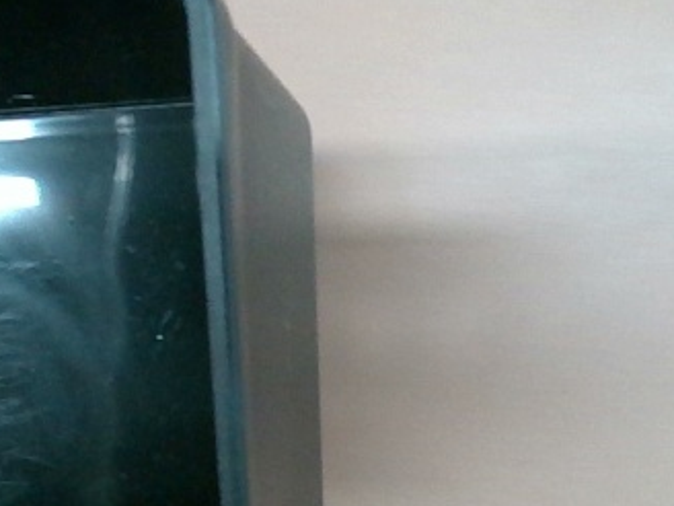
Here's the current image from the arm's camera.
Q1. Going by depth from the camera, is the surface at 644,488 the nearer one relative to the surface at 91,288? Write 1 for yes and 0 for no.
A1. 0

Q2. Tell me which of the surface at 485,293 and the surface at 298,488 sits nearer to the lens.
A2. The surface at 298,488.

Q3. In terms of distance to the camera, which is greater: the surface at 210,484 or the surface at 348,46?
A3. The surface at 348,46.

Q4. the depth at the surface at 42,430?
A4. Approx. 0.225 metres.

